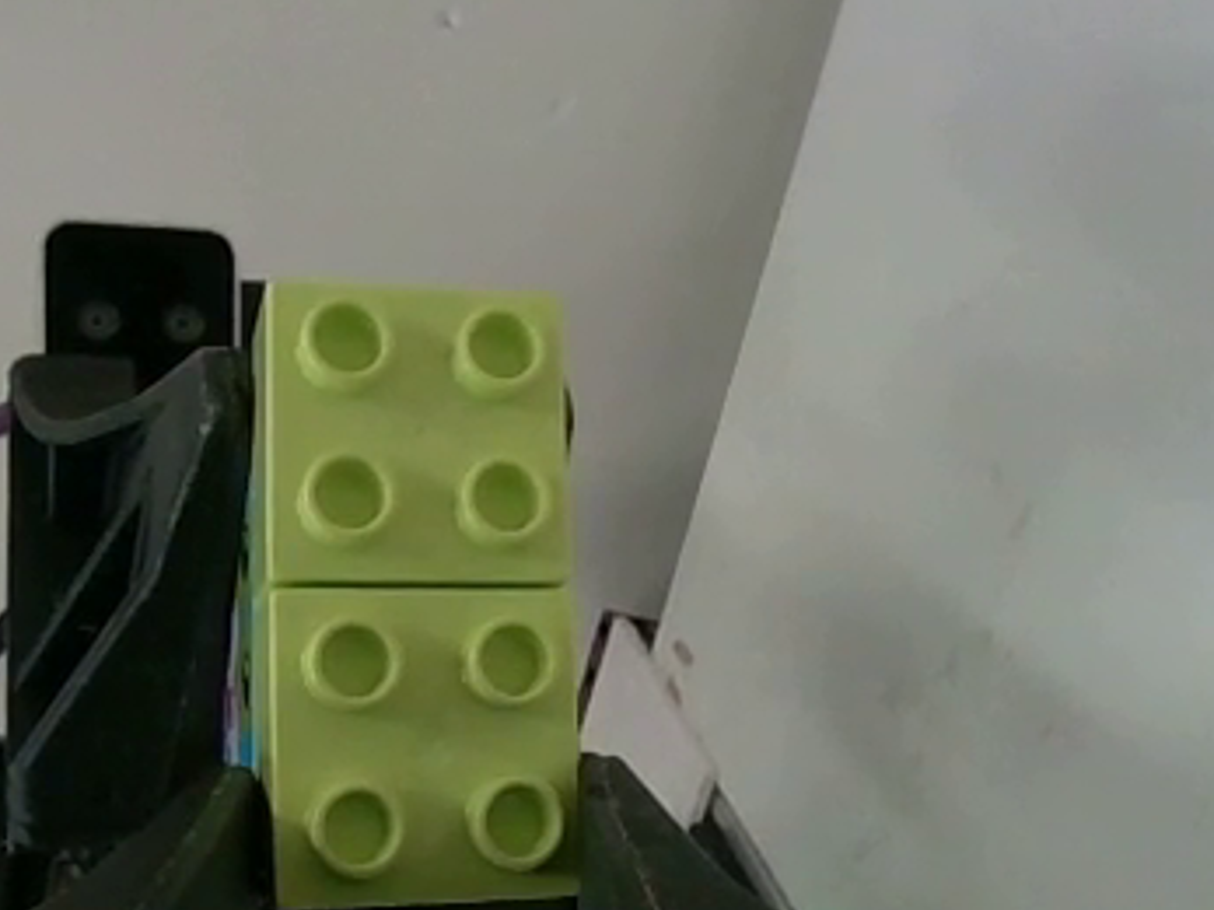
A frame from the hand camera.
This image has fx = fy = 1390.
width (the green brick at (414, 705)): 3.2 cm
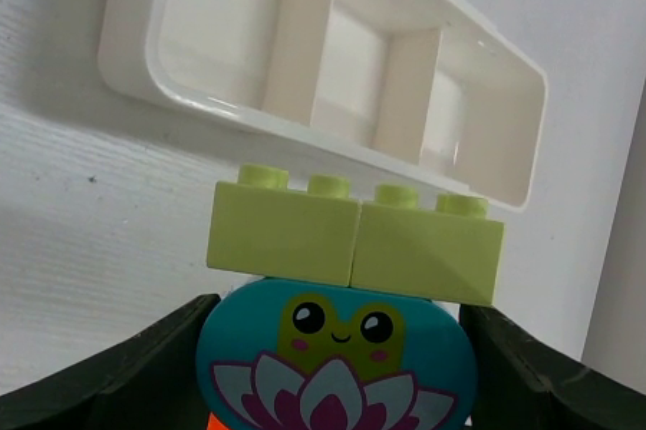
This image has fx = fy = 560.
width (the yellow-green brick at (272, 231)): 1.9 cm
